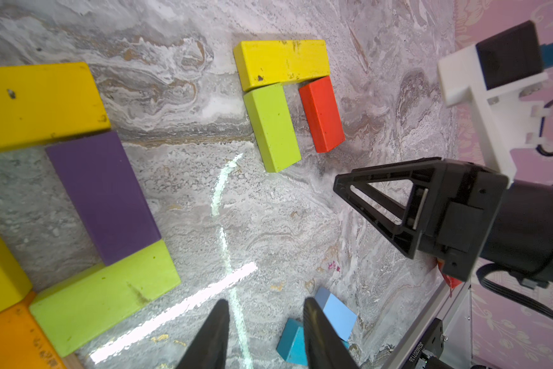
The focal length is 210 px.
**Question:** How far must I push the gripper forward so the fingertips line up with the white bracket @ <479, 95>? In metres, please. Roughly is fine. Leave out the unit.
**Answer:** 0.09

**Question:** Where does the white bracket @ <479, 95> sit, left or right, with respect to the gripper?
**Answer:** right

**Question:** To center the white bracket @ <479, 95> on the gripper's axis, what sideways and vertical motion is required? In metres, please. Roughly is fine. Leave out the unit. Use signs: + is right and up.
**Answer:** 0.14, 0.08

